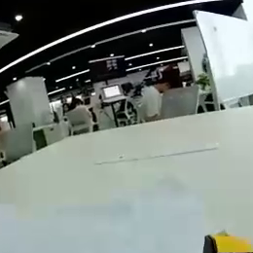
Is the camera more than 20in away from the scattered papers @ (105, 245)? no
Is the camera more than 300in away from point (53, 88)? no
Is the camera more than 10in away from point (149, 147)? yes
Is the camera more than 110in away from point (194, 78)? yes
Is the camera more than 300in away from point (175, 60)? no
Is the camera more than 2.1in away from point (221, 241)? yes
